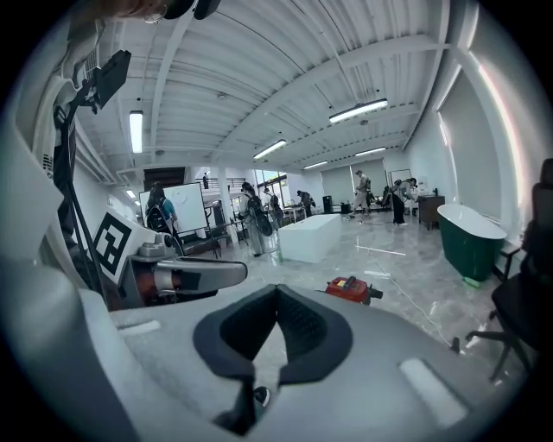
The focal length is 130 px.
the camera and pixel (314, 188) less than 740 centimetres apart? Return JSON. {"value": true}
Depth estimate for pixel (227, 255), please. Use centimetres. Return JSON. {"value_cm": 304.6}
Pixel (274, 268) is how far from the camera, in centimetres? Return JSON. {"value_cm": 207.4}
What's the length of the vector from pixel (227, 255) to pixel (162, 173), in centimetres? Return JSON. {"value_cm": 330.3}
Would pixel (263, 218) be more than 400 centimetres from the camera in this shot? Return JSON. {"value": false}
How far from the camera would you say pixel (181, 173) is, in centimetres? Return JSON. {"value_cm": 369.0}
